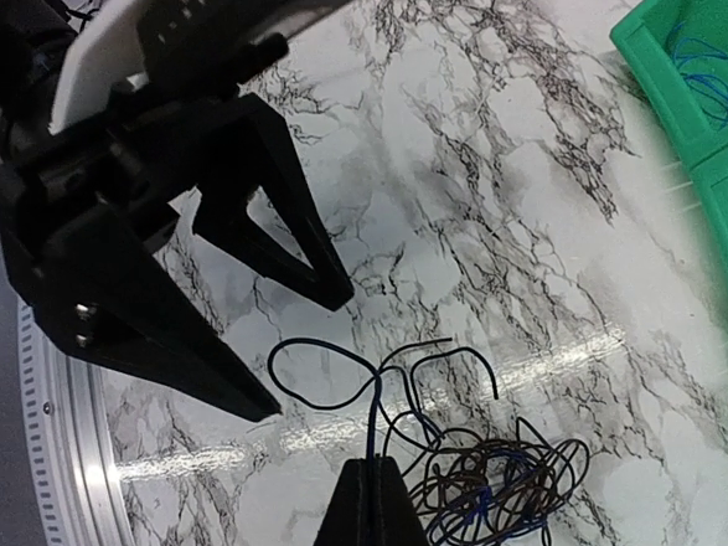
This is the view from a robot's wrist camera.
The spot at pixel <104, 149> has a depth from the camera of 10 centimetres.
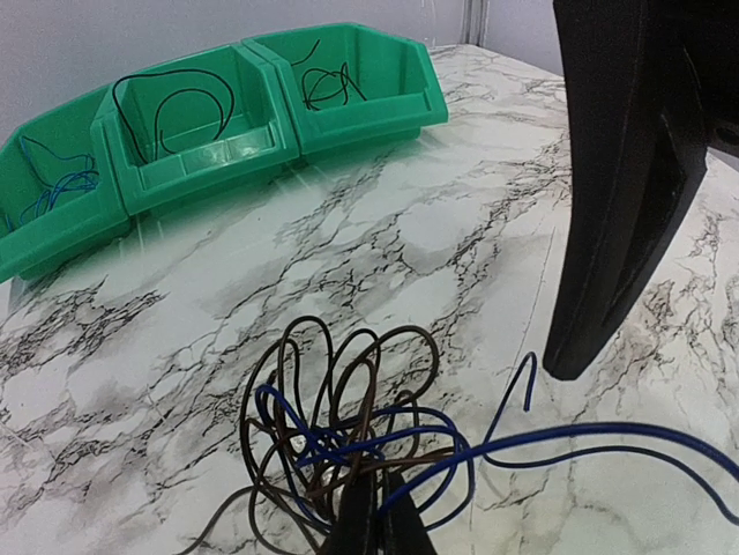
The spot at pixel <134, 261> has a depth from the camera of 22 centimetres.
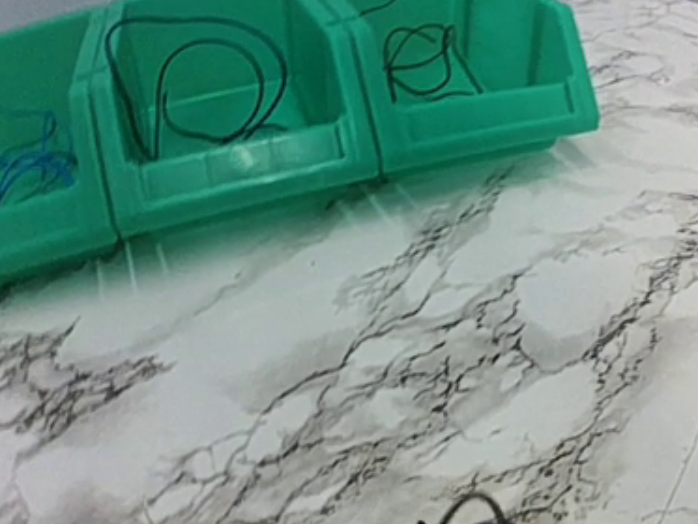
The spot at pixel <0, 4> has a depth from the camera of 43 centimetres.
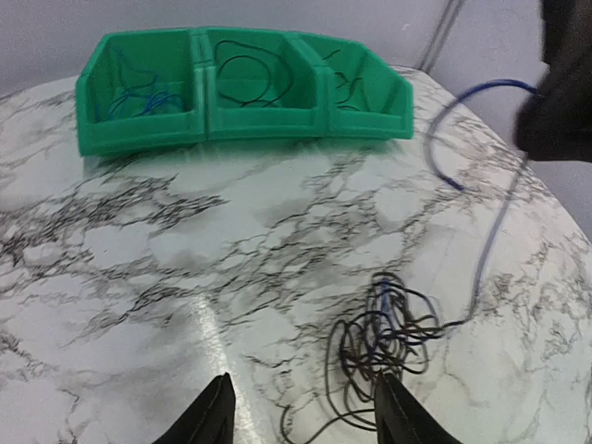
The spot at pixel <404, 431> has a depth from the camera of 6 centimetres.
